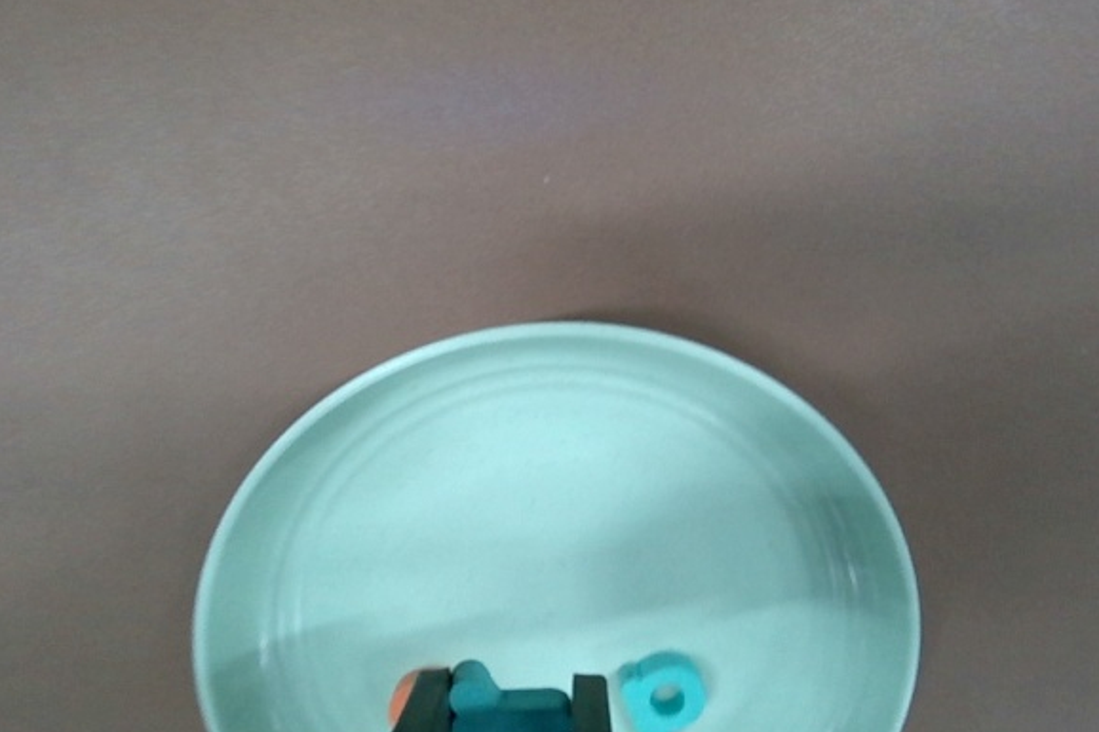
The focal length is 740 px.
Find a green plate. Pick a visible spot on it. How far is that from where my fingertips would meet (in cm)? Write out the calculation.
Where the fingertips would meet: at (515, 719), depth ≈ 16.4 cm
Green plate: at (548, 500), depth ≈ 21.0 cm
Ahead = object depth − fingertip depth = 21.0 − 16.4 = 4.6 cm
Right of the fingertips ≈ 0.6 cm
Down from the fingertips ≈ -4.6 cm
Straight-line distance = √(ahead² + right² + down²) = √(4.6² + 0.6² + (-4.6)²) = 6.5 cm
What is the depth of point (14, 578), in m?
0.22
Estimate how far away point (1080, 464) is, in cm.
21.5
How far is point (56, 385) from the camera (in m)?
0.20
